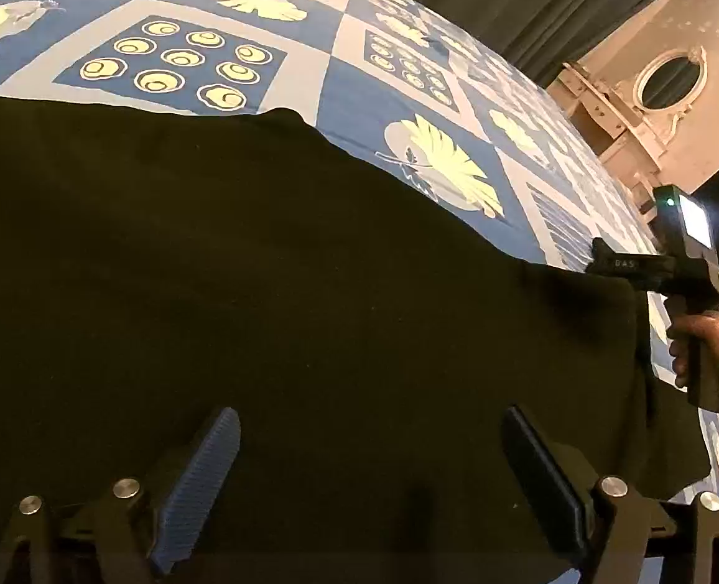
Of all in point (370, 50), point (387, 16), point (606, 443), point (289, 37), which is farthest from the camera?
point (387, 16)

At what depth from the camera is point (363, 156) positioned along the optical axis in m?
0.250

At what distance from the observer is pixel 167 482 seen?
2.62 inches

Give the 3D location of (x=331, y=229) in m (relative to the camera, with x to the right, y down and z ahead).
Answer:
(-0.013, -0.029, 0.177)

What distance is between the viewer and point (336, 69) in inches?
12.92

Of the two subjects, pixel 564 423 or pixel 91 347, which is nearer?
pixel 91 347

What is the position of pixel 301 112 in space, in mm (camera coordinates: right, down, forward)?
(-41, -127, 248)

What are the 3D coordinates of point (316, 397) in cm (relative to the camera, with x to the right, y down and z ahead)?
(-1.5, 3.8, 13.3)

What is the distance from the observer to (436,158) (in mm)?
313

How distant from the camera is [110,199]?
127mm

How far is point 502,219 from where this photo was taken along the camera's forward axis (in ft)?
1.027

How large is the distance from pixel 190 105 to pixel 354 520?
0.759 ft

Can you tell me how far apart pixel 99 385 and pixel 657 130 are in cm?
306.2

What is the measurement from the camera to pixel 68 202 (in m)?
0.117

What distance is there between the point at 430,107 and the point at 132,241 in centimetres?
37.0

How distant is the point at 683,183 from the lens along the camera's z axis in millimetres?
1681

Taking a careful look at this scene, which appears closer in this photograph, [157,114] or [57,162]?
[57,162]

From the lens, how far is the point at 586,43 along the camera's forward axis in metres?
2.261

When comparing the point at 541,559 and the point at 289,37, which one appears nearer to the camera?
the point at 541,559

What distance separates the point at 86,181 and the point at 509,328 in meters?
0.223

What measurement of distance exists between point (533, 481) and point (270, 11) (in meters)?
0.502

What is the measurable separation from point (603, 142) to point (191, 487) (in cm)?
269.8

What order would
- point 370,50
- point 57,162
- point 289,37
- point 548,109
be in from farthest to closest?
1. point 548,109
2. point 370,50
3. point 289,37
4. point 57,162
